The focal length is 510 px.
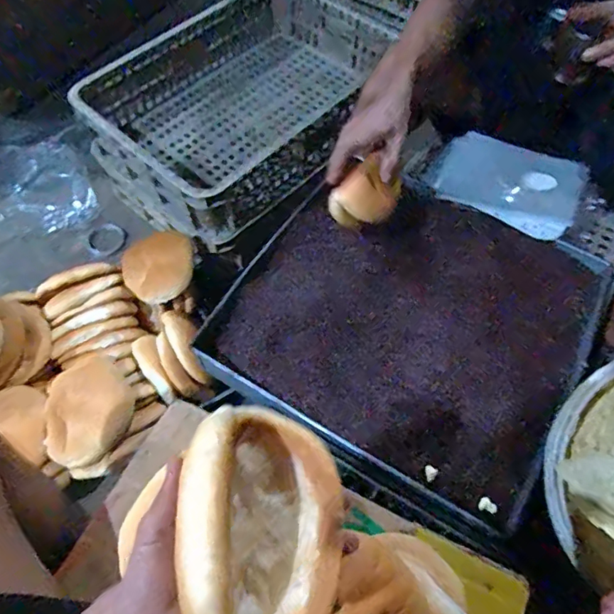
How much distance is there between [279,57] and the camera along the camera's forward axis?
133.4 centimetres

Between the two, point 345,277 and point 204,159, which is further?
point 204,159

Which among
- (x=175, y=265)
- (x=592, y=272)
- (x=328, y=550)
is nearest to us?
(x=328, y=550)

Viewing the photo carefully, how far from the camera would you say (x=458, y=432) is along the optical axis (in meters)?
0.650

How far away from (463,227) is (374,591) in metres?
0.572

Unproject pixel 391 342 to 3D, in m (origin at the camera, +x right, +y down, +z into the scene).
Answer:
(0.119, 0.049, 0.708)

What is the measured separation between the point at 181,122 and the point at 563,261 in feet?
3.054

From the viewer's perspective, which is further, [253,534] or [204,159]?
[204,159]

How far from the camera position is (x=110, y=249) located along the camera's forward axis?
1.257 meters

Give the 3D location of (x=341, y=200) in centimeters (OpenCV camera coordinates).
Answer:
(4.6, -14.4, 68.3)

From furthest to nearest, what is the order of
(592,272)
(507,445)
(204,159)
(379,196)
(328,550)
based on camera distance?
(204,159)
(592,272)
(379,196)
(507,445)
(328,550)

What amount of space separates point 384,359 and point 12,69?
3.467 ft

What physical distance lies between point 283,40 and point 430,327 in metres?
0.989

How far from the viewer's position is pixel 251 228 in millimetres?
1097

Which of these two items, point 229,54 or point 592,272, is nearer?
point 592,272

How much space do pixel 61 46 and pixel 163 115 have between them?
27.1cm

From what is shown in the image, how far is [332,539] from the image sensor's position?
30.5 centimetres

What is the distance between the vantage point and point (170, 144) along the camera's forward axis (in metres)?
1.205

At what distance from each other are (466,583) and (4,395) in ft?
2.685

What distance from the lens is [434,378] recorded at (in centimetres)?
67.3

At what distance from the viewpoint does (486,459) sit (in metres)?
0.639

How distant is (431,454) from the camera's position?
64.3cm

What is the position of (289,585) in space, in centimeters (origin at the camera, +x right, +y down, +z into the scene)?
(-1.0, 16.8, 30.2)
